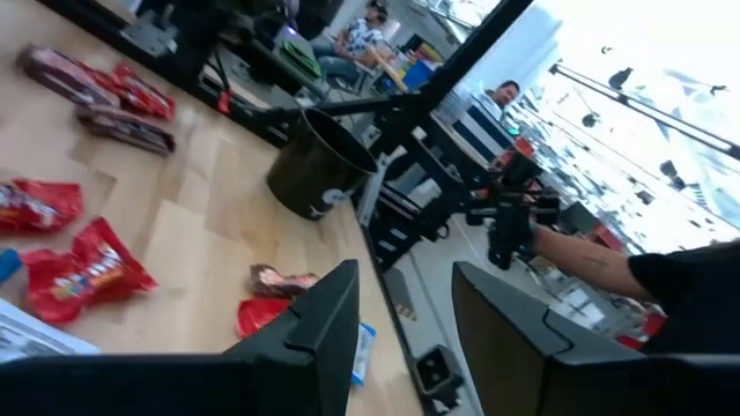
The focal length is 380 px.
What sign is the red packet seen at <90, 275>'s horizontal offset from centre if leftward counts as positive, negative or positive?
Positive

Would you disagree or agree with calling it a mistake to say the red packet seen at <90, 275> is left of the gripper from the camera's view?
Disagree

